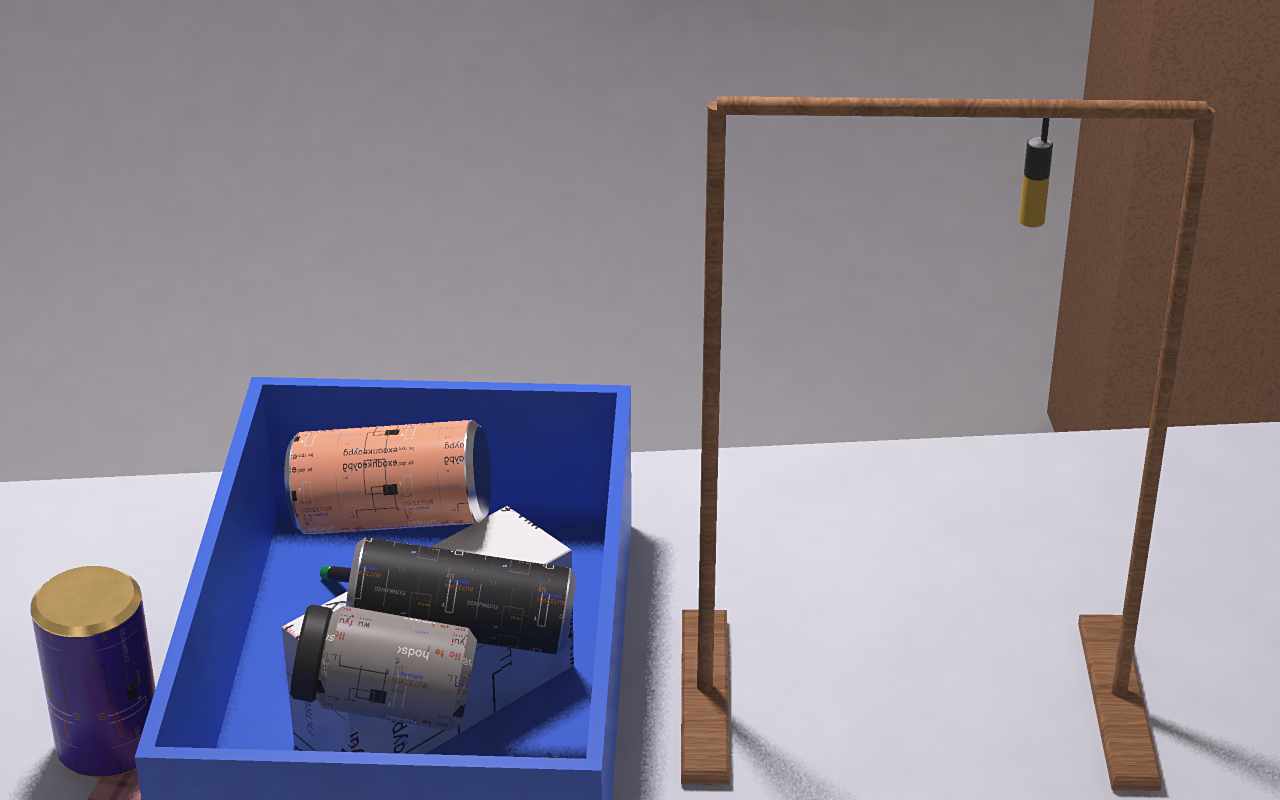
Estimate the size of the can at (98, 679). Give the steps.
Physical size ≈ 13.3 cm
Edges: (80, 567), (115, 776)
Apparent size = √((115 − 80)² + (776 − 567)²) = 212 px
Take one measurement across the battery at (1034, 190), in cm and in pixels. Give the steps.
Physical size ≈ 5.2 cm
Edges: (1030, 226), (1040, 137)
Apparent size = √((1040 − 1030)² + (226 − 137)²) = 90 px
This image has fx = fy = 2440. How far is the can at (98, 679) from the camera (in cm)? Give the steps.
Distance from the camera = focal length × physical size / apparent size = 2440 × 13.3 / 212 = 153.1 cm
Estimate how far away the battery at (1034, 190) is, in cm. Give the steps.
Distance from the camera = focal length × physical size / apparent size = 2440 × 5.2 / 90 = 141.0 cm
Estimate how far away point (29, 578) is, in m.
1.679
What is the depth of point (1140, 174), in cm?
267.0
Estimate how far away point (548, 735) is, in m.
1.543
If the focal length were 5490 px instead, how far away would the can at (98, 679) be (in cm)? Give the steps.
Distance from the camera = focal length × physical size / apparent size = 5490 × 13.3 / 212 = 344.4 cm
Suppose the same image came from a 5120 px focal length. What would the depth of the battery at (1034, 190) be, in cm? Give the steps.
Distance from the camera = focal length × physical size / apparent size = 5120 × 5.2 / 90 = 295.8 cm
